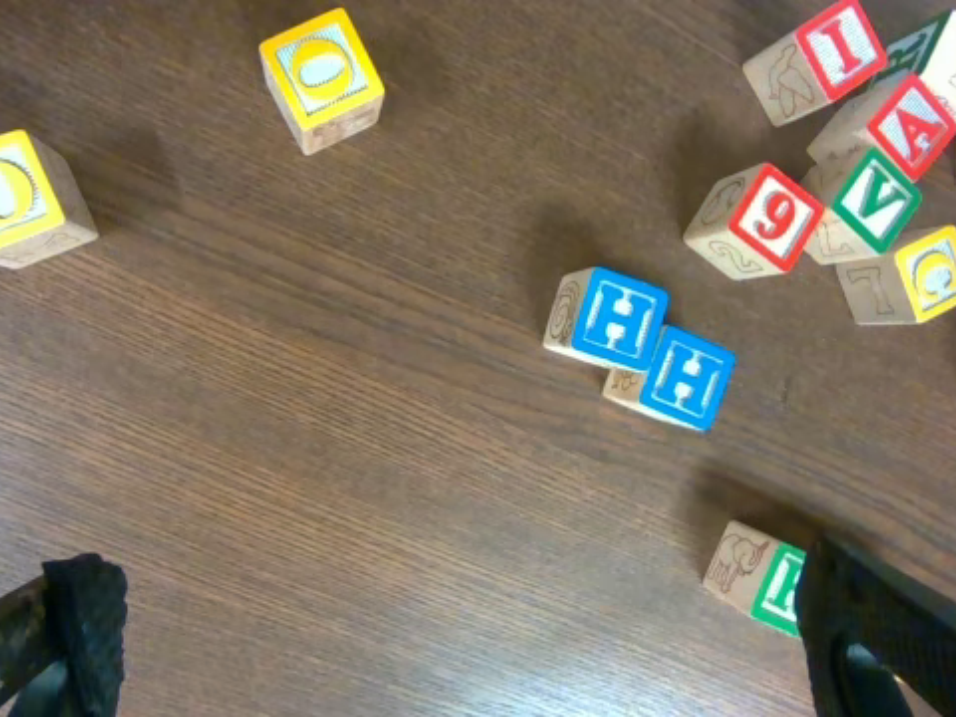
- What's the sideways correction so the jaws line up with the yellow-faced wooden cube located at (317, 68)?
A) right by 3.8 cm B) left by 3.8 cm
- B
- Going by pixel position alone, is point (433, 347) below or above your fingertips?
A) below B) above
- B
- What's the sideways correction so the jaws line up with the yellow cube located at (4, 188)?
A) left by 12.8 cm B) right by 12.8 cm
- A
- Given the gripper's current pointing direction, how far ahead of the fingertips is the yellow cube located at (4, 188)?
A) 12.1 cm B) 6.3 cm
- A
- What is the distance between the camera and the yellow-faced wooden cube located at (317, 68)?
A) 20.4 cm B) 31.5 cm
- A
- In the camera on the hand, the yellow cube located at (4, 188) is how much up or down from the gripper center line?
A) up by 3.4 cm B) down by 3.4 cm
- A
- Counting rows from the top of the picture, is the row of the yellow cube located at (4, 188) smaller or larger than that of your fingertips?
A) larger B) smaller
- B
